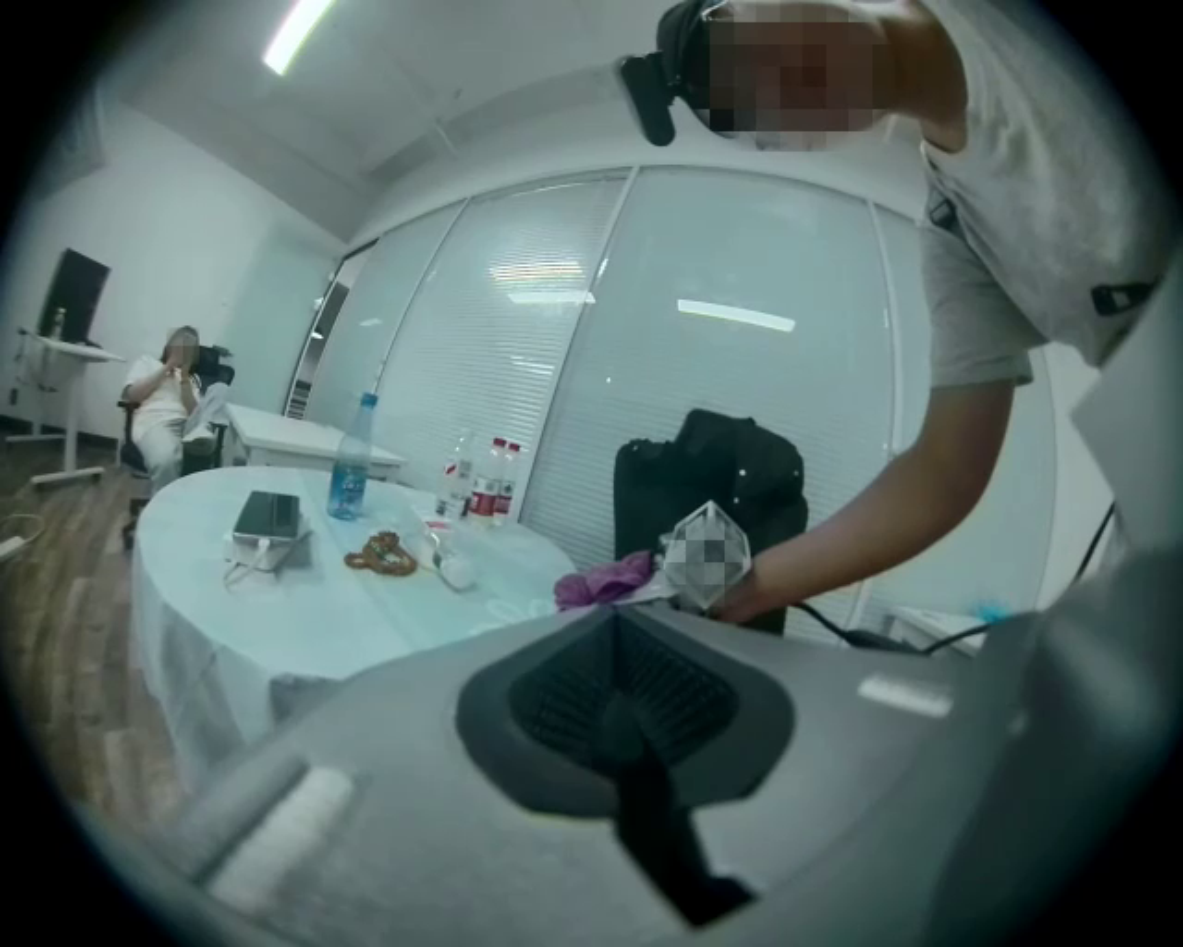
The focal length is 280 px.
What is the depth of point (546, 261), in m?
1.03
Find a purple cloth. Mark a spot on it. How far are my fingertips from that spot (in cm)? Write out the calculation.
Where the fingertips would meet: pixel (617, 599), depth ≈ 11.0 cm
Purple cloth: pixel (605, 583), depth ≈ 32.3 cm
Ahead = object depth - fingertip depth = 32.3 - 11.0 = 21.3 cm
Right of the fingertips ≈ 0.0 cm
Down from the fingertips ≈ 8.2 cm
Distance = √(ahead² + right² + down²) = √(21.3² + 0.0² + 8.2²) = 22.8 cm
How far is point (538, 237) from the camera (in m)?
1.07
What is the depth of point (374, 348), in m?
1.32
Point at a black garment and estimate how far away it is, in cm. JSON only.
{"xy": [721, 459], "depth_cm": 59.6}
